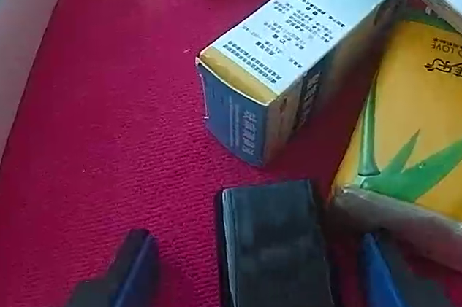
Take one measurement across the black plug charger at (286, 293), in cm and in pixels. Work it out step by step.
True size ≈ 2.7 cm
Edge pixels: (220, 301), (337, 288)
Apparent size = √((337 − 220)² + (301 − 288)²) = 118 px
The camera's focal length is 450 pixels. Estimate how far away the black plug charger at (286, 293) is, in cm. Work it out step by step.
Depth = focal length × true size ÷ apparent size = 450 × 2.7 ÷ 118 = 10.3 cm
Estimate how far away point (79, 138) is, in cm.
14.6
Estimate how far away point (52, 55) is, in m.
0.166
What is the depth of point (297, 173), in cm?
13.8
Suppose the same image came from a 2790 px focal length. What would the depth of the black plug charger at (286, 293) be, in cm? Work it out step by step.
Depth = focal length × true size ÷ apparent size = 2790 × 2.7 ÷ 118 = 63.8 cm
